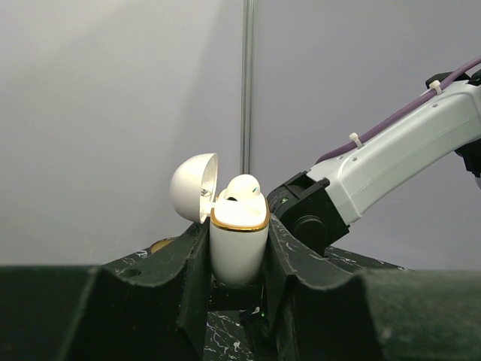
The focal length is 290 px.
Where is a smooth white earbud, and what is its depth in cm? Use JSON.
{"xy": [243, 188], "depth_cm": 12.4}
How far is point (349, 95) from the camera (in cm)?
81.3
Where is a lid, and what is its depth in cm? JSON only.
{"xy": [194, 180], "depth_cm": 11.4}
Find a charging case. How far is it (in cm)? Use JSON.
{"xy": [239, 222], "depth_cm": 10.5}
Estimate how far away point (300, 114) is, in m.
0.91
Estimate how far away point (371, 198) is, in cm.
28.4
